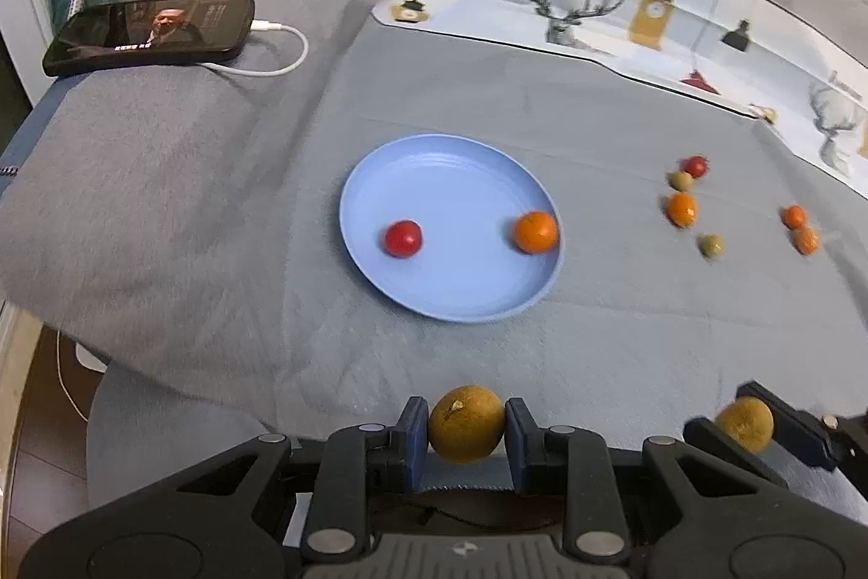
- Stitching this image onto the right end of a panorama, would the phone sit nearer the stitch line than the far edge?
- Yes
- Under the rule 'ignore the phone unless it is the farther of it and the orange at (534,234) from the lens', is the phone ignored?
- Yes
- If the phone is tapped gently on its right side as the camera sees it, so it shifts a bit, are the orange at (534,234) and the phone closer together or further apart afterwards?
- Further apart
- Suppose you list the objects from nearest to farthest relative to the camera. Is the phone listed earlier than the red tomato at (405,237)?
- Yes
